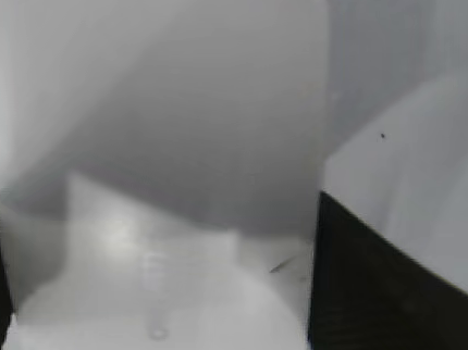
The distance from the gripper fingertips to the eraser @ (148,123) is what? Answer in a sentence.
Measured at the fingertips, my distance to the eraser @ (148,123) is 3.6 centimetres.

